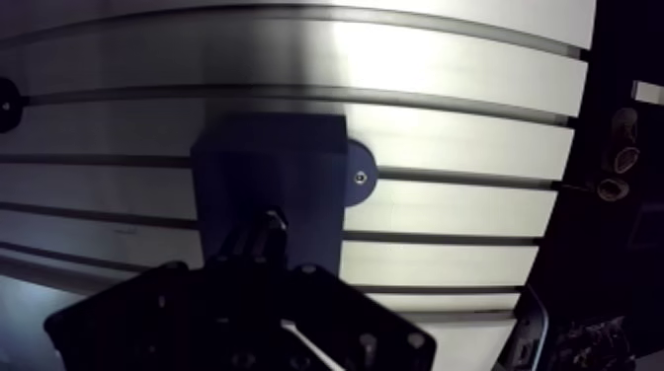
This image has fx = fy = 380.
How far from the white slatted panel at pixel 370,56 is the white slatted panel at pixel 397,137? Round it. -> 5 cm
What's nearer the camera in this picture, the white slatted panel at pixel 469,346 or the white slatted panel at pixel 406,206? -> The white slatted panel at pixel 406,206
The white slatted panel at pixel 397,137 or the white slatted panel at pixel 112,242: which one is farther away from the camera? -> The white slatted panel at pixel 112,242
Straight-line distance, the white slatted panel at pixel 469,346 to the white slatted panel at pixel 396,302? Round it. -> 9 cm
